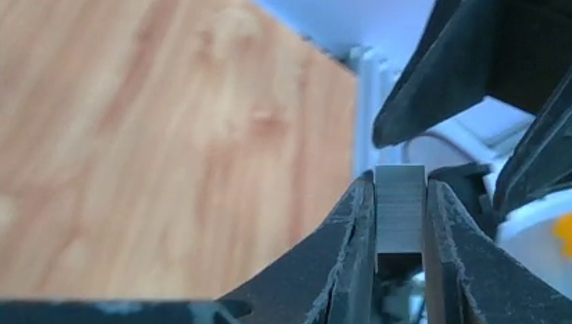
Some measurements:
In camera coordinates, point (275, 217) has a depth of 0.573 meters.
From the viewpoint of this photo, point (469, 187) is 0.431 meters away.
The real-world distance between point (29, 188) and point (89, 313) is approximately 0.437 meters.
In camera coordinates, point (89, 313) has a depth of 0.038 meters.
